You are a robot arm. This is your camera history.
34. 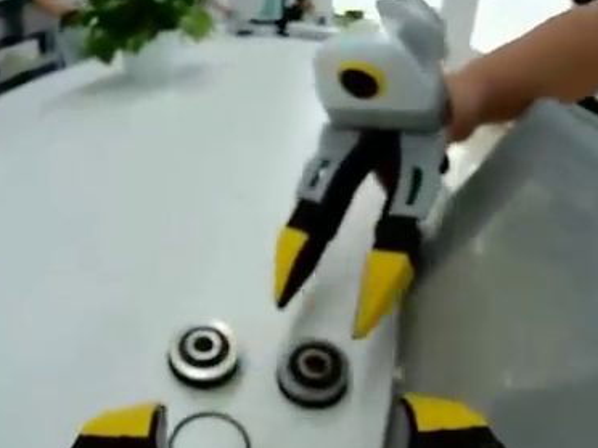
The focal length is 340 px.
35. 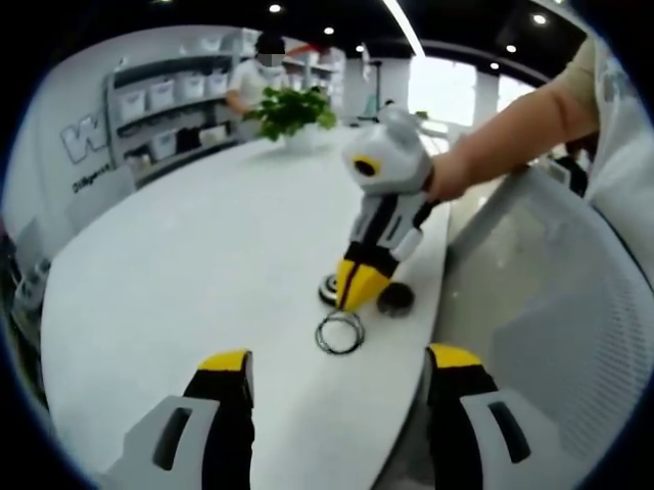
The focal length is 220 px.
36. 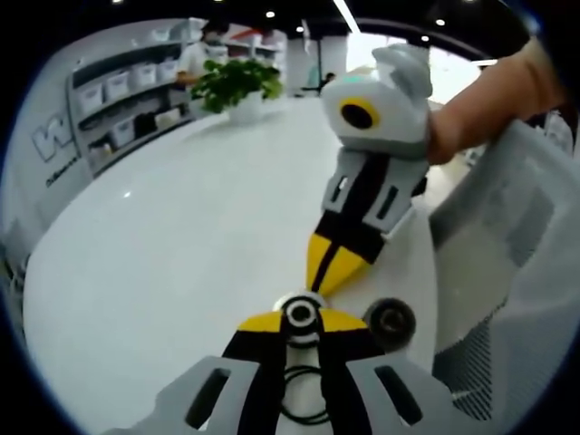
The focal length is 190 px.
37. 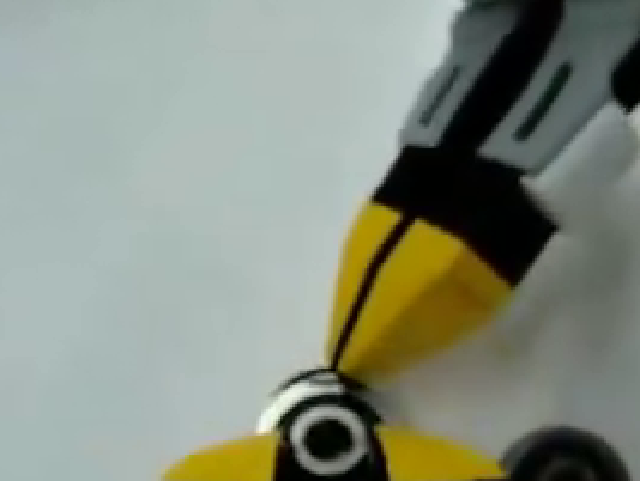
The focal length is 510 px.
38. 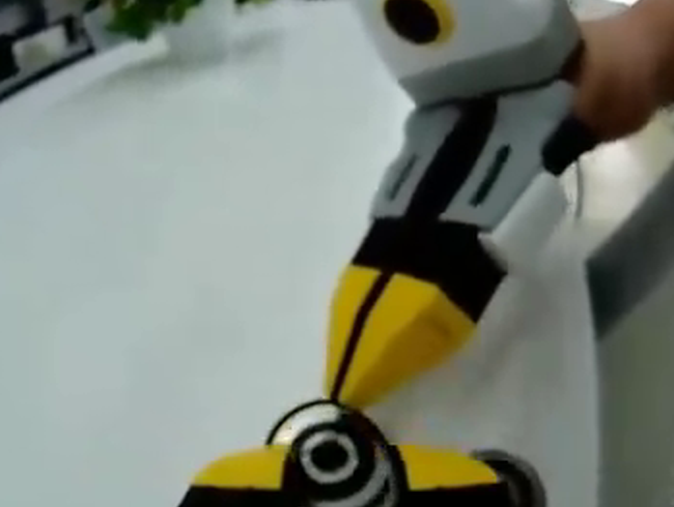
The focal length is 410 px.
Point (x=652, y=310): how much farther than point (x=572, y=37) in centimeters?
6.4 cm

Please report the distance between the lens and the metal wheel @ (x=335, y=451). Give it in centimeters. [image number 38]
12.2 cm

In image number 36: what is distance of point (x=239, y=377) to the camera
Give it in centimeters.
4.7 cm

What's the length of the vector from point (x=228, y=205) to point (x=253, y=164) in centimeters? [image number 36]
13.3 cm

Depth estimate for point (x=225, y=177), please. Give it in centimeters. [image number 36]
32.6 cm

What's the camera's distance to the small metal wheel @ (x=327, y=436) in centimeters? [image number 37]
12.9 cm

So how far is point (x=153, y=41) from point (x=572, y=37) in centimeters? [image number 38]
117.4 cm

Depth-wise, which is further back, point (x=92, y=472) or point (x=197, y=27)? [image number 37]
point (x=197, y=27)

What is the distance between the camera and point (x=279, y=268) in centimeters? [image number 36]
17.8 cm

